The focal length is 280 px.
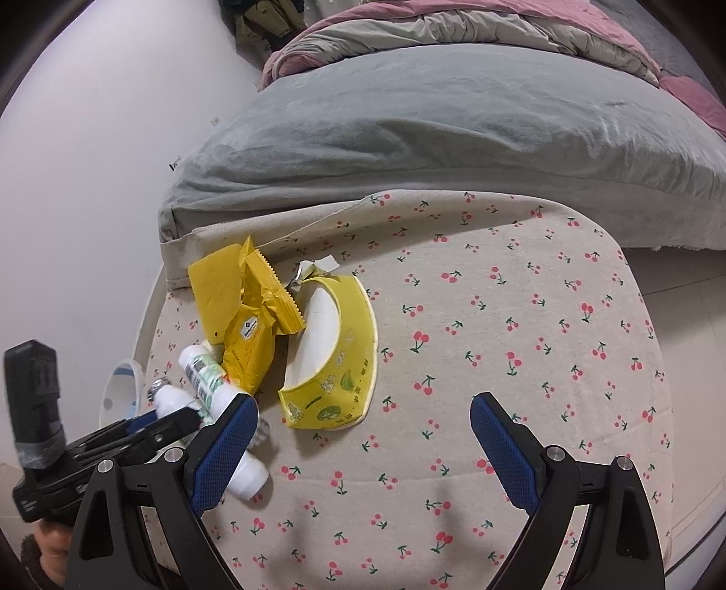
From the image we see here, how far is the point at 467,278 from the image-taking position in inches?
8.93

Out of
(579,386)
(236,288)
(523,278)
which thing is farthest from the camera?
(236,288)

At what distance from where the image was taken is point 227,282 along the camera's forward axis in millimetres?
234

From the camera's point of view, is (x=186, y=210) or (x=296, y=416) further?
(x=186, y=210)

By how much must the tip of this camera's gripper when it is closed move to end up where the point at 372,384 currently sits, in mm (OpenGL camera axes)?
(5, -13, -80)

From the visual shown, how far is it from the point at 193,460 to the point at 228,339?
178 millimetres

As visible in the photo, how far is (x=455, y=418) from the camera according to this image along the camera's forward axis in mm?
182

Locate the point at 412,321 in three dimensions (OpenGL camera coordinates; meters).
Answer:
(0.039, -0.002, -0.225)

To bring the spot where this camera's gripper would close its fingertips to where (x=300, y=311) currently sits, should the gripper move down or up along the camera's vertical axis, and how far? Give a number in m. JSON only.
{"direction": "up", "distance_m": 0.042}

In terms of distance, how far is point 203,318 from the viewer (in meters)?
0.232

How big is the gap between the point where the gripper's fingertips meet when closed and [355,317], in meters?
0.068

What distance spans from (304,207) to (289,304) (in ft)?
0.402

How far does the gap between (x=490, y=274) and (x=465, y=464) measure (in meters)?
0.154

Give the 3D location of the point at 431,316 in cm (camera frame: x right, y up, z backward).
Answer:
(5.4, 0.3, -22.2)

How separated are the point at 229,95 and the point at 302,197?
1841mm

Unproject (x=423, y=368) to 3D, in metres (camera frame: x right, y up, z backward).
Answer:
(0.044, -0.037, -0.205)

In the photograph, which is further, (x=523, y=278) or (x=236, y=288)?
(x=236, y=288)

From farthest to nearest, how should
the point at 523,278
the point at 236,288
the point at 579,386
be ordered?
the point at 236,288, the point at 523,278, the point at 579,386

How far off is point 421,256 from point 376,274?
45mm

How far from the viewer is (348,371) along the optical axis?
17.9 cm

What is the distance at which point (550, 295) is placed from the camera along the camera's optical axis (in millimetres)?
197

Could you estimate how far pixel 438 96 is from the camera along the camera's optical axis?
9.26 inches

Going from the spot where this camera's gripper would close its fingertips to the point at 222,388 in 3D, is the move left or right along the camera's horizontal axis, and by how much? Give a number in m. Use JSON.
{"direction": "left", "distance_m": 0.107}

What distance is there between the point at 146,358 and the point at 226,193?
787 mm

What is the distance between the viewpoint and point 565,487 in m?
0.050

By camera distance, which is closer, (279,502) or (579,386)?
(579,386)

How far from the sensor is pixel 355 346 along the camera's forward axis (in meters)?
0.183
